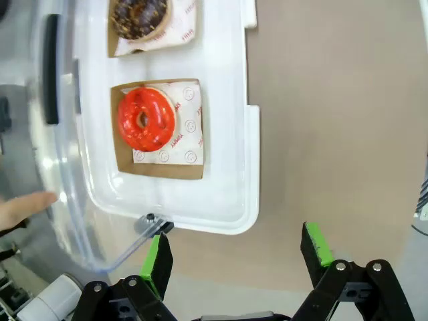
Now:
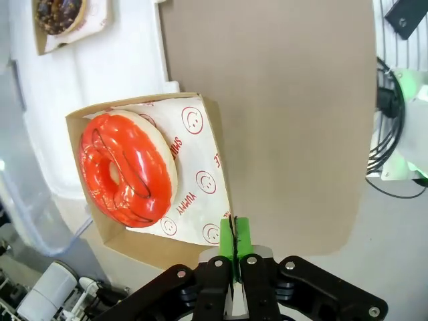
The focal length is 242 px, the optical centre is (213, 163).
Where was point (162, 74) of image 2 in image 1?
[244, 97]
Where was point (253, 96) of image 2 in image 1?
[326, 129]
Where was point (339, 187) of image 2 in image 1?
[391, 223]
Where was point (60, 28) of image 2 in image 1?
[139, 33]
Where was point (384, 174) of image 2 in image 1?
[422, 215]
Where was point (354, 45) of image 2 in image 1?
[415, 88]
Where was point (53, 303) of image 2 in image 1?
[55, 314]
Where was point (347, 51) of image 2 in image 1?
[409, 93]
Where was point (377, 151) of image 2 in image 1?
[420, 192]
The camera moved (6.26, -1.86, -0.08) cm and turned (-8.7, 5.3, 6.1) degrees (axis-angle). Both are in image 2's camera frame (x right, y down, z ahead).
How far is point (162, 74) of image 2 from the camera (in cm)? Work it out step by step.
Same point in image 1: (244, 97)
Lens distortion: too large to triangulate
Depth ≈ 27.5 cm
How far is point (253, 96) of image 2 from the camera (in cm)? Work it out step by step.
Same point in image 1: (326, 129)
Lens distortion: too large to triangulate
Depth ≈ 28.8 cm
